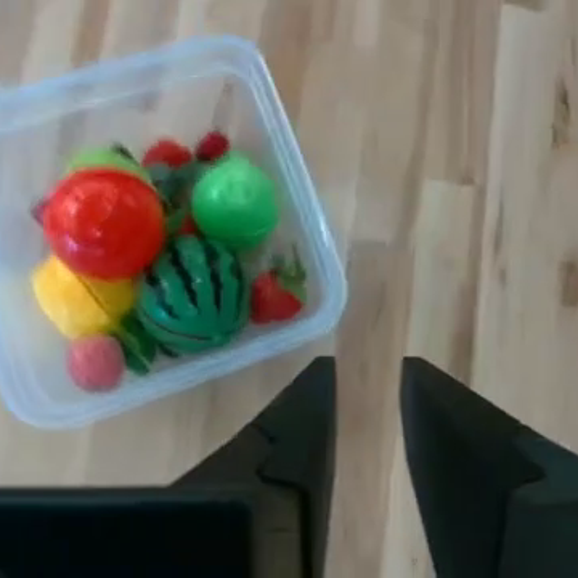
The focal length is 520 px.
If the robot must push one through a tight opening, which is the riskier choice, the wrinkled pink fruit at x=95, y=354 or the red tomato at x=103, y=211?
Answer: the red tomato
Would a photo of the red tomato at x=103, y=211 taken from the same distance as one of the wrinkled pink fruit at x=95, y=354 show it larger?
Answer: yes
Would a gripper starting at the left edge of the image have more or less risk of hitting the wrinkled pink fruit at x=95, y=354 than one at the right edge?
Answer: more
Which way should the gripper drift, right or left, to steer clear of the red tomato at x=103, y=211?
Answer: right
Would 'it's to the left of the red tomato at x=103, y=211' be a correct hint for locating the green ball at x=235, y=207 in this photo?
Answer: no
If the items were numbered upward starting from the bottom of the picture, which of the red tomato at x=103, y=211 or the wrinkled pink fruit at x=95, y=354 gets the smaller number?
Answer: the wrinkled pink fruit
